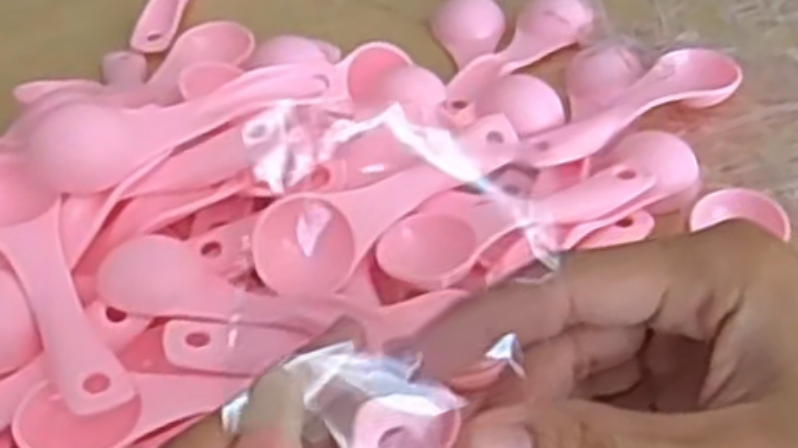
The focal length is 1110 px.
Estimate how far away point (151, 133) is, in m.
0.384
